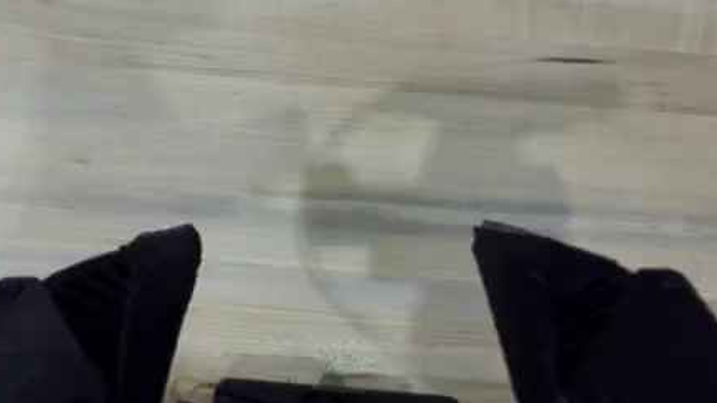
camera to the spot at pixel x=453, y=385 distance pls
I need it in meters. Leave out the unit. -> 0.500
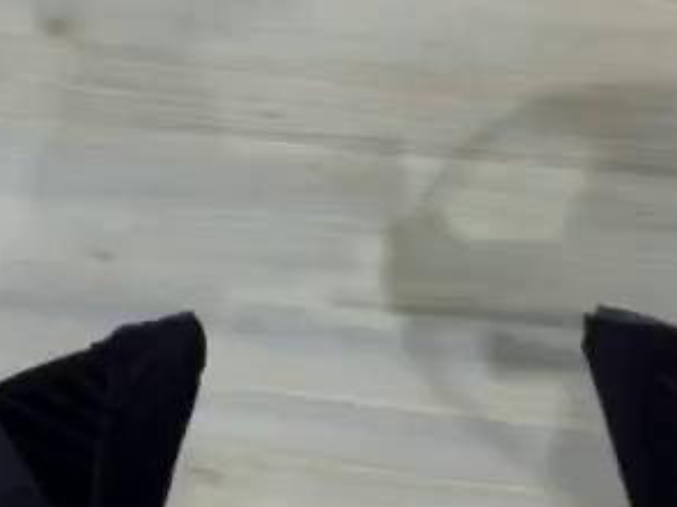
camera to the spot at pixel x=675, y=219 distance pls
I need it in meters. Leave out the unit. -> 0.443
